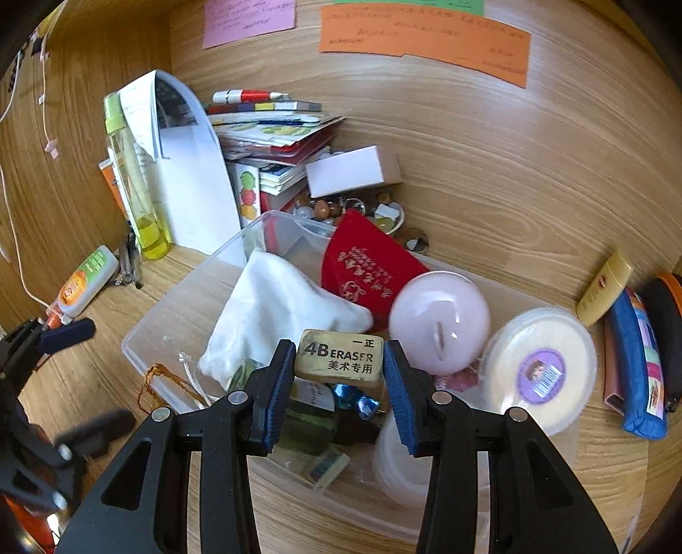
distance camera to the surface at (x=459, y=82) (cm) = 17.3
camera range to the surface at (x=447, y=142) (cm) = 22.0
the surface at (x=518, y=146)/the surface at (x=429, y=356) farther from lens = surface at (x=518, y=146)
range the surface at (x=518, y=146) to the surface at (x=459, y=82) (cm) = 8.4
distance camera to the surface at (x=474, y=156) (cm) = 21.6
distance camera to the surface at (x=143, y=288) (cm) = 24.7
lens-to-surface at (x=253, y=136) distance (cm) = 18.4
